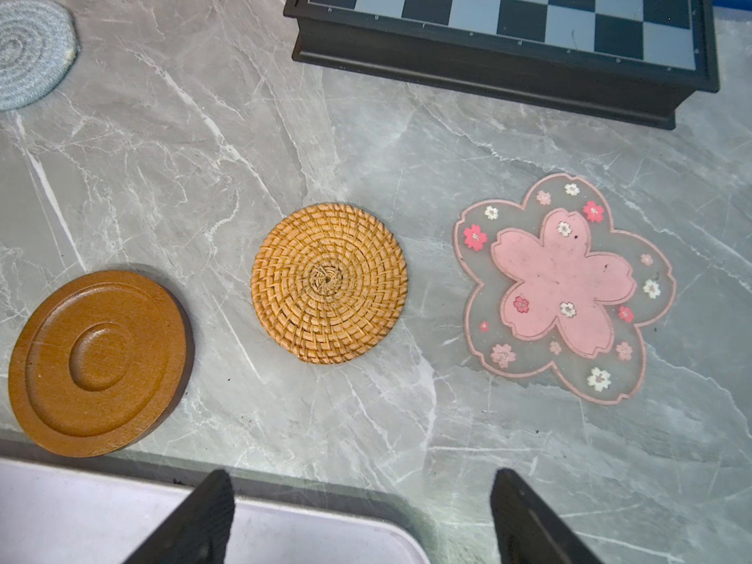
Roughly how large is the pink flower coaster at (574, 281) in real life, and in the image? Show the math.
Actual size: about 14.8 cm
Opposite edges: (456, 252), (665, 312)
Size in the image = sqrt((665 - 456)^2 + (312 - 252)^2) = 217 px
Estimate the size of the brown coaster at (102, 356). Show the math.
Actual size: about 11.0 cm
Opposite edges: (48, 298), (149, 430)
Size in the image = sqrt((149 - 48)^2 + (430 - 298)^2) = 166 px
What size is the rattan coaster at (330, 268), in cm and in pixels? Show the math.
Actual size: about 10.6 cm
Opposite edges: (273, 338), (384, 226)
Size in the image = sqrt((384 - 273)^2 + (338 - 226)^2) = 158 px
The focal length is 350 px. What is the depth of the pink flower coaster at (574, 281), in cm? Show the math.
Distance = focal length * actual size / size in the image = 350 * 14.8 / 217 = 23.9 cm
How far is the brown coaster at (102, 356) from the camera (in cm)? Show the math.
Distance = focal length * actual size / size in the image = 350 * 11.0 / 166 = 23.2 cm
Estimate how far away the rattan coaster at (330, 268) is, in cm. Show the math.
Distance = focal length * actual size / size in the image = 350 * 10.6 / 158 = 23.5 cm
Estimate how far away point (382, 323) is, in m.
0.233
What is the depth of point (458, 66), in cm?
27.6
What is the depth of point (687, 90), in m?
0.255
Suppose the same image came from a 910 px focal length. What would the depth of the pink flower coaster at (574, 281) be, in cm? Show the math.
Distance = focal length * actual size / size in the image = 910 * 14.8 / 217 = 62.1 cm
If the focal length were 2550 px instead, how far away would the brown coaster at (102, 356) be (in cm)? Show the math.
Distance = focal length * actual size / size in the image = 2550 * 11.0 / 166 = 169.0 cm
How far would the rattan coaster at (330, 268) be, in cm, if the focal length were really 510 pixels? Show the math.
Distance = focal length * actual size / size in the image = 510 * 10.6 / 158 = 34.2 cm
